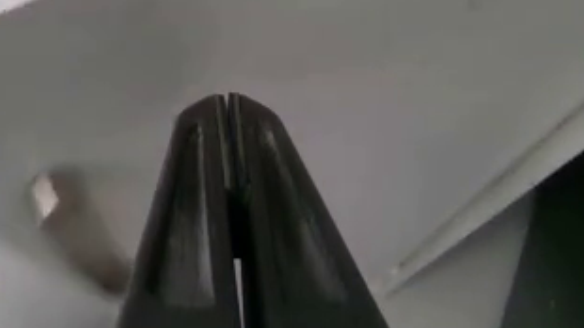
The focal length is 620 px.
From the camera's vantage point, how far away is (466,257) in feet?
2.717

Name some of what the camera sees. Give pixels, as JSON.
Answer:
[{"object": "handle", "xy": [78, 221]}]

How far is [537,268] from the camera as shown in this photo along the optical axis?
0.767 m

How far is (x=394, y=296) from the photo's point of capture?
0.804 m

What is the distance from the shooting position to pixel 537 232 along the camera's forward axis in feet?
2.646
